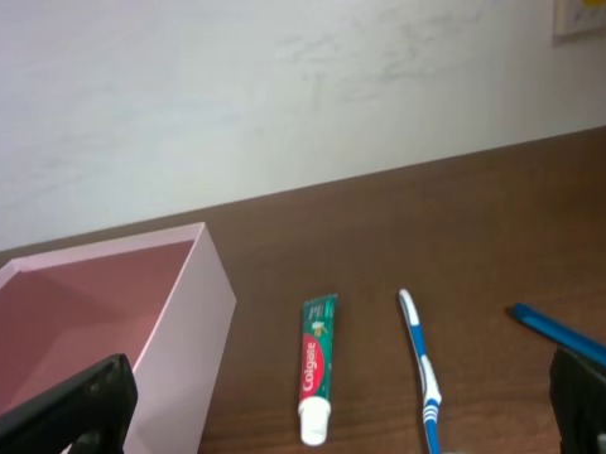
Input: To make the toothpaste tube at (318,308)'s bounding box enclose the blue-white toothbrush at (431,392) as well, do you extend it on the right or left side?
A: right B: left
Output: A
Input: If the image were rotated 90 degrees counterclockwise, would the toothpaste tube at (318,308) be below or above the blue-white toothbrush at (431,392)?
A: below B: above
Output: A
